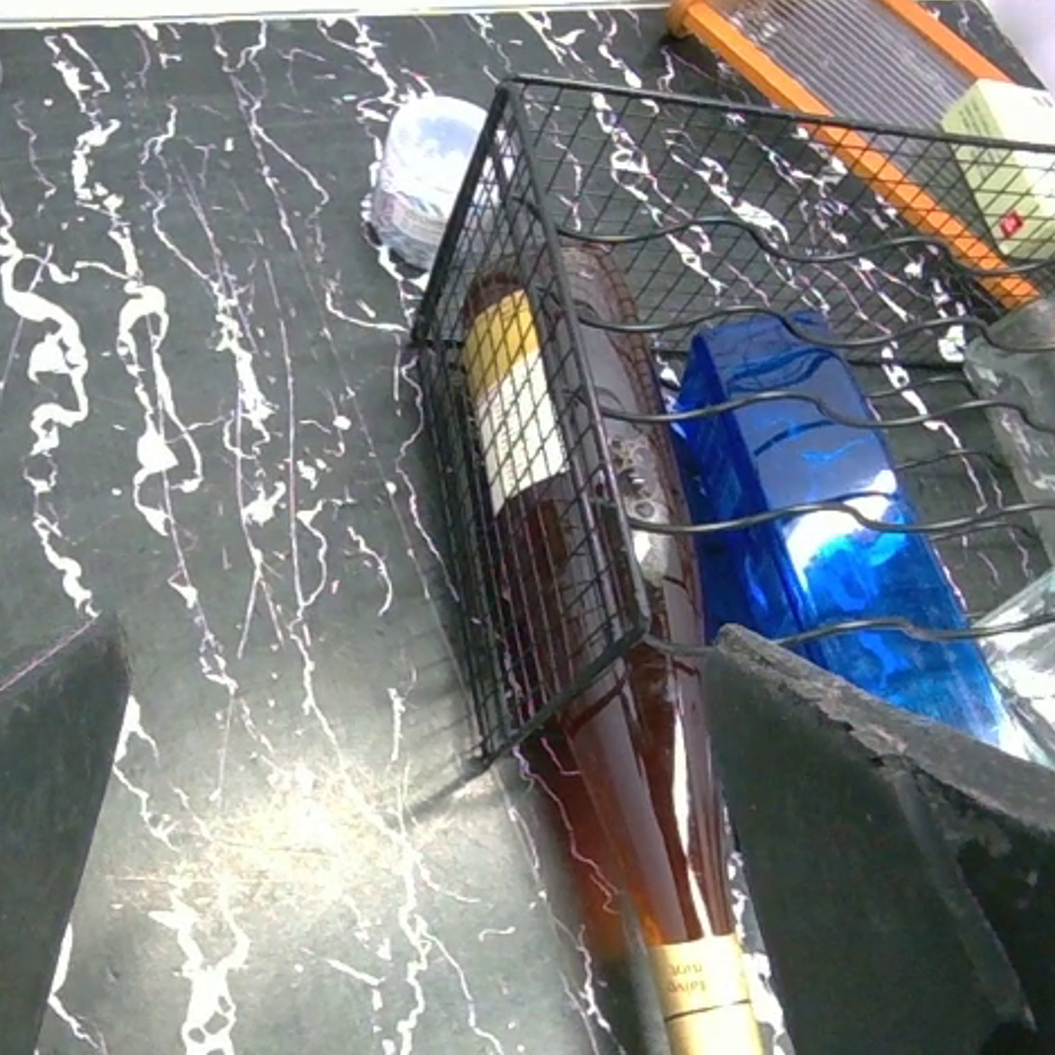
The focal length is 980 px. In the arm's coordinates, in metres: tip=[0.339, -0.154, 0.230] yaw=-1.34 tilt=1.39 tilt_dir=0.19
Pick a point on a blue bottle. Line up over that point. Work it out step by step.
Blue bottle: at (801, 572)
Spot straight below the gripper: (253, 869)
Offset right in the image: about 0.189 m
Offset up in the image: about 0.105 m
Image right, in the arm's axes = (cos(yaw), sin(yaw)) = (cos(-1.34), sin(-1.34)) = (0.229, -0.973)
Image up, in the arm's axes = (-sin(yaw), cos(yaw)) = (0.973, 0.229)
Move = offset right * image right + offset up * image up = 0.189 * (0.229, -0.973) + 0.105 * (0.973, 0.229) = (0.145, -0.160) m
Goal = tip + move = (0.339, -0.154) + (0.145, -0.160) = (0.484, -0.314) m
Distance to move = sqrt(0.145^2 + (-0.160)^2) = 0.216 m
Lined up already (within 0.02 m)? 0.216 >= 0.02, so no
